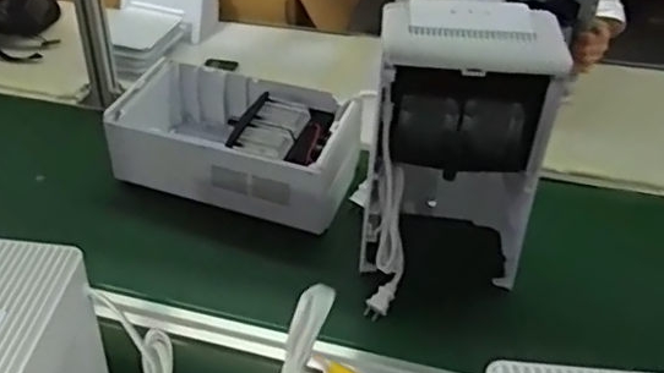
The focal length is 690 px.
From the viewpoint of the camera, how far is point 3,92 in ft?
4.16

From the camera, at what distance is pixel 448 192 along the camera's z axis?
105.2 centimetres

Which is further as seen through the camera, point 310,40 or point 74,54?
point 310,40

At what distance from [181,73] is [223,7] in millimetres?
455

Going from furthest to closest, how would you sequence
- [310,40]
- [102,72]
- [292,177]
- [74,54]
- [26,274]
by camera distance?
[310,40], [74,54], [102,72], [292,177], [26,274]

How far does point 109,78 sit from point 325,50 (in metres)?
0.48

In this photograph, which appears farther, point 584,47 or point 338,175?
point 584,47

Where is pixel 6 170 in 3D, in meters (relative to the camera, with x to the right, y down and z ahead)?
(-0.628, -0.029, 1.266)

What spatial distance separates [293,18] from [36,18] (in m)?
0.57

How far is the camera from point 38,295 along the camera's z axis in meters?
0.46

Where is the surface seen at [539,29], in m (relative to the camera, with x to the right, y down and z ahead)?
(0.226, -0.174, 0.783)

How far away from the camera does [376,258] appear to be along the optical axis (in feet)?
3.02

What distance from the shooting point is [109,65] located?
48.09 inches

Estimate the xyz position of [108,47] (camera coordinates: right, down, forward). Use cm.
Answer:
(-40.8, -25.5, 120.5)

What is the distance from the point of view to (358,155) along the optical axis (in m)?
1.07

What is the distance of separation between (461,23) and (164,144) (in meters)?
0.45

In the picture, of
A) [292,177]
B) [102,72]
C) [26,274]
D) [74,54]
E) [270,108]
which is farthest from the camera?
[74,54]

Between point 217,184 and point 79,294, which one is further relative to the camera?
point 217,184

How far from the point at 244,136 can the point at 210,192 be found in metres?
0.10

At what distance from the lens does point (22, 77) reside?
130.4cm

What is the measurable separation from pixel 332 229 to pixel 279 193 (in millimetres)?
96

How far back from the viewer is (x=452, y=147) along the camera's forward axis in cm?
83.6

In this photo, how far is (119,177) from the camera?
1064 millimetres
